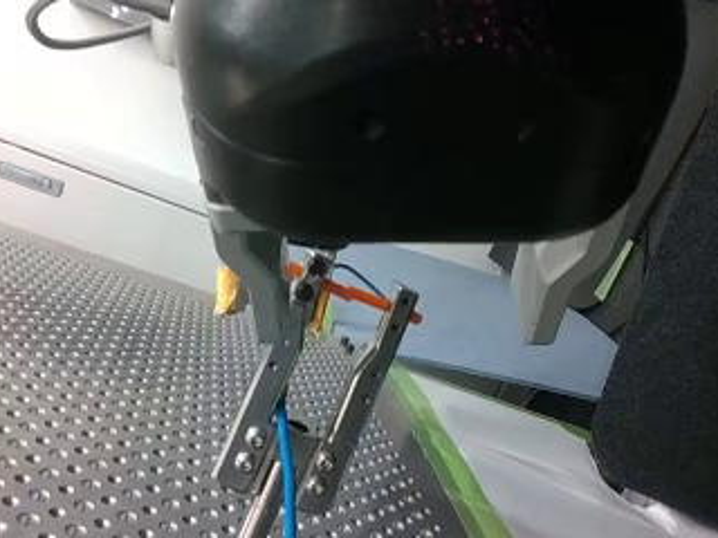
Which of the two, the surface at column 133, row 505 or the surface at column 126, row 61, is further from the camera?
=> The surface at column 126, row 61 is further away.
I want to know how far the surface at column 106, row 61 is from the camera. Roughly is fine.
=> I'd estimate 1.24 metres.
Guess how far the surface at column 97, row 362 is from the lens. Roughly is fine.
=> Around 0.48 metres.
